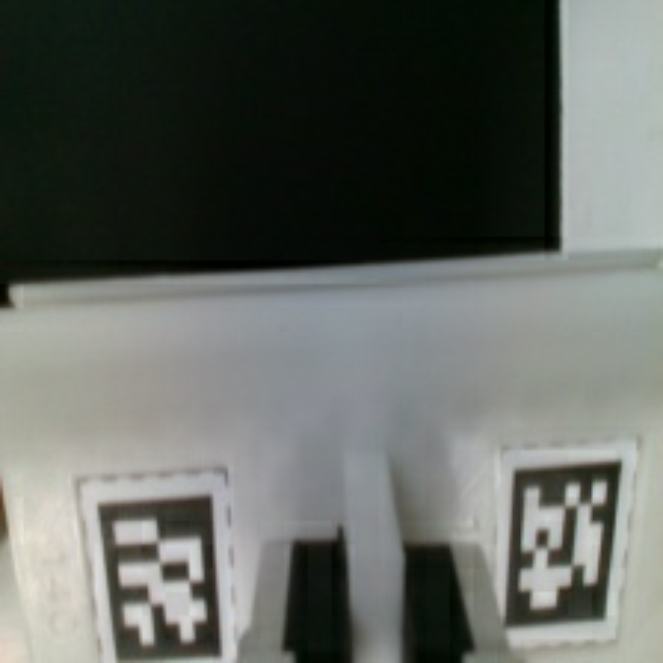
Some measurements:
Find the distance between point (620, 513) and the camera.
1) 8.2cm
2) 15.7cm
1

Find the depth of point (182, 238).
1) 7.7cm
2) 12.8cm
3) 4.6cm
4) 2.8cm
2

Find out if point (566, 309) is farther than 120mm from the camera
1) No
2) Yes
1

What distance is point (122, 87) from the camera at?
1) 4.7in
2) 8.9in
1

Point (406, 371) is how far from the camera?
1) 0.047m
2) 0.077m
2

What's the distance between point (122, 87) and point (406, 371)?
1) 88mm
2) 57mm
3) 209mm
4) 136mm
1

